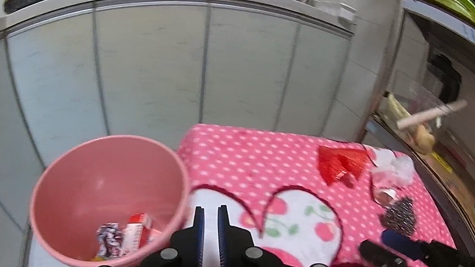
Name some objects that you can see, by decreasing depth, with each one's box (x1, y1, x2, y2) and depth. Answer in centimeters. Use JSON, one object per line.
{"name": "white plastic container", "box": [314, 0, 357, 23], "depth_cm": 65.5}
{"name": "red and white box", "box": [120, 213, 152, 256], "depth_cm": 37.3}
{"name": "crumpled plastic wrapper", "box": [97, 223, 124, 260], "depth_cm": 34.1}

